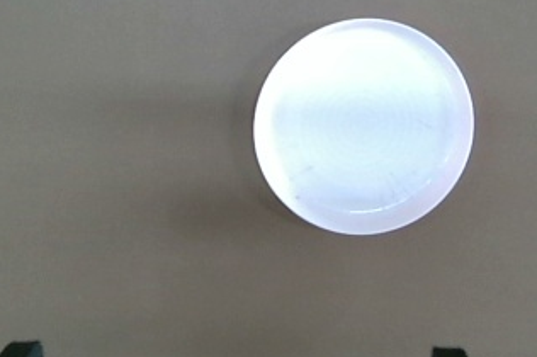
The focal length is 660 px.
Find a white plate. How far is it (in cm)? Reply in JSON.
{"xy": [362, 128], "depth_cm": 56.2}
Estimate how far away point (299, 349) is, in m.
0.606
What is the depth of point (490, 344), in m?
0.612
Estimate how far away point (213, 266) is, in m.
0.588
